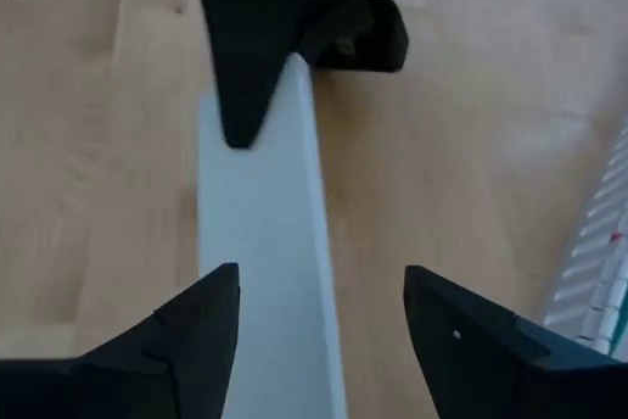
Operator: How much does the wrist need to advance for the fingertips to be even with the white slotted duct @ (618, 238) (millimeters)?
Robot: 74 mm
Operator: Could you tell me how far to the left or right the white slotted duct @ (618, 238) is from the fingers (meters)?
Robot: 0.150 m to the right
